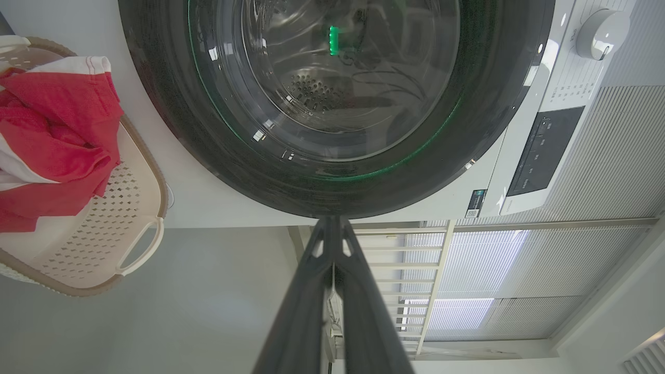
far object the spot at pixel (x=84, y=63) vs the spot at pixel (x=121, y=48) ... The spot at pixel (x=121, y=48)
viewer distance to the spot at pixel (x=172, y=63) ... 289 millimetres
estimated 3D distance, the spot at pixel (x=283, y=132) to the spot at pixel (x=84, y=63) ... 240 millimetres
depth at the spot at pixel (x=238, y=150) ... 357 millimetres
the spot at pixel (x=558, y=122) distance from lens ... 357 millimetres
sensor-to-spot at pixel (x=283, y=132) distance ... 397 millimetres
